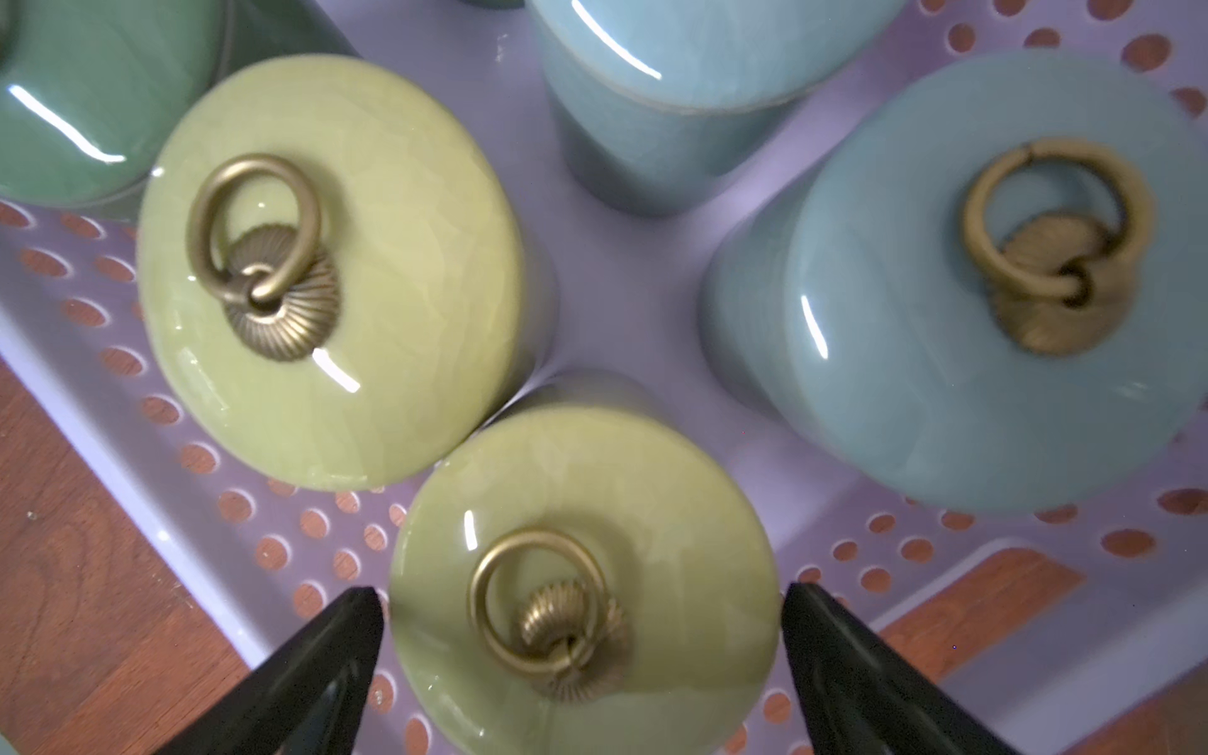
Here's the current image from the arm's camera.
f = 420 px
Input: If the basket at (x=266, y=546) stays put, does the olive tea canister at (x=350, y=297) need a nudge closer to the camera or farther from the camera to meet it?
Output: Farther
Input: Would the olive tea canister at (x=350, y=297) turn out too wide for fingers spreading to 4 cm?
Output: Yep
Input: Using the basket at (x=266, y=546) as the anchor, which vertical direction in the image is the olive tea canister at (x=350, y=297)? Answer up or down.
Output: Up
